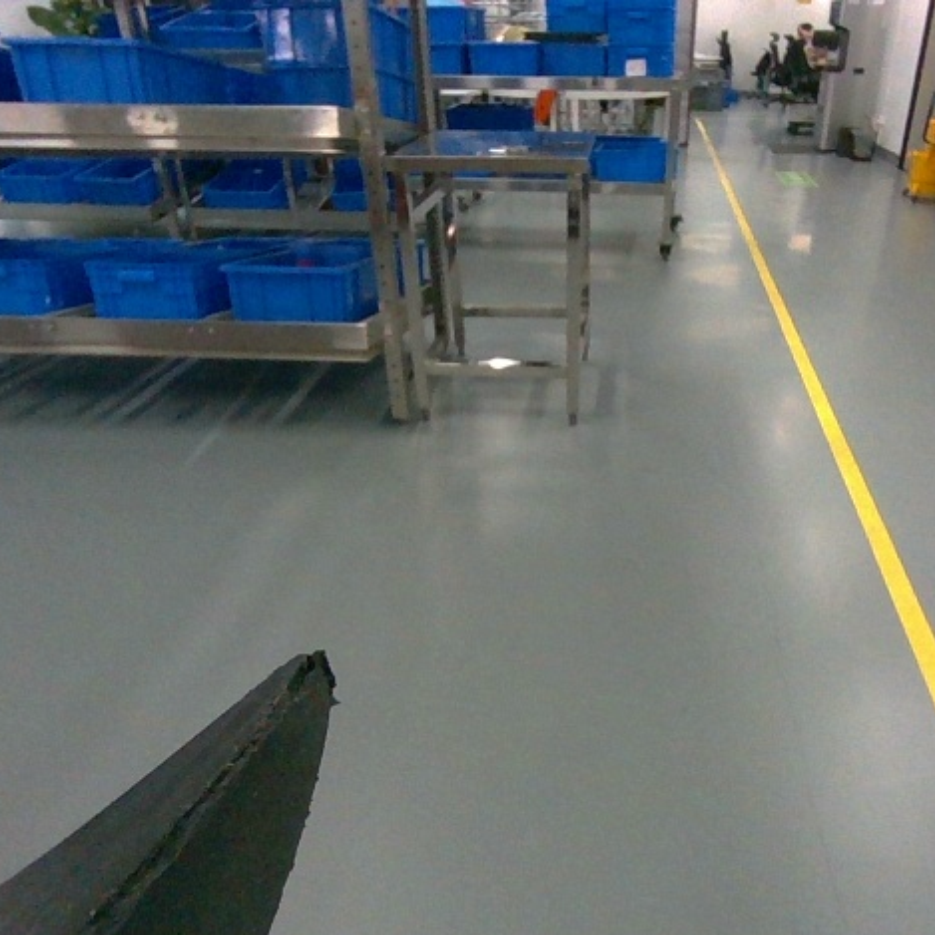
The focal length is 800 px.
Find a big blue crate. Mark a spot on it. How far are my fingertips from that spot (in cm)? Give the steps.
Where the fingertips would meet: pixel (646, 675), depth ≈ 10.1 cm
Big blue crate: pixel (313, 280), depth ≈ 218.9 cm
Forward = object depth - fingertip depth = 218.9 - 10.1 = 208.8 cm
Right of the fingertips ≈ -72.5 cm
Down from the fingertips ≈ -61.0 cm
Distance = sqrt(forward^2 + right^2 + down^2) = sqrt(208.8^2 + (-72.5)^2 + (-61.0)^2) = 229.3 cm
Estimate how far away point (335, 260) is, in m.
2.61
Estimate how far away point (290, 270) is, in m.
2.18
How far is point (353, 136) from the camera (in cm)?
205.2
